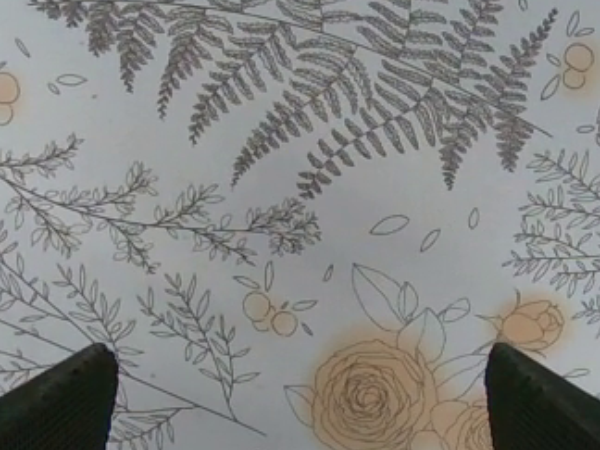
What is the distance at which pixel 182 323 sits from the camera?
23.5 centimetres

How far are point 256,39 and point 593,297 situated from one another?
13.2 centimetres

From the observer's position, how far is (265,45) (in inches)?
8.87

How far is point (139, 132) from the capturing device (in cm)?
23.0

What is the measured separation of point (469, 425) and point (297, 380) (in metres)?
0.058

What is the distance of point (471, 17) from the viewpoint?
221 mm

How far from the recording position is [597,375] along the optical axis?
0.230 m

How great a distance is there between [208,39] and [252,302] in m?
0.083

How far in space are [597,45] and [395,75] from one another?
61 millimetres

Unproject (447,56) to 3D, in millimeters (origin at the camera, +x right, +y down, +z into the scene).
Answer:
(45, -51, 223)

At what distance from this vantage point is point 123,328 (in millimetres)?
236

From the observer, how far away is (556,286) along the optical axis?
0.748 feet

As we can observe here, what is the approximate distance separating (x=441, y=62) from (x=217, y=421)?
13.5 cm

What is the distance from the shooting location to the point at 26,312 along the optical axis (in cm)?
23.7

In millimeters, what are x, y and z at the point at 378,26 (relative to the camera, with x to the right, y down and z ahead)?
(24, -60, 223)

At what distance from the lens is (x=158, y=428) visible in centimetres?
23.9

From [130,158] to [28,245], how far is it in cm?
4.4

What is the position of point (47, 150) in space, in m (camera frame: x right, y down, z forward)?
(-0.080, -0.023, 0.232)
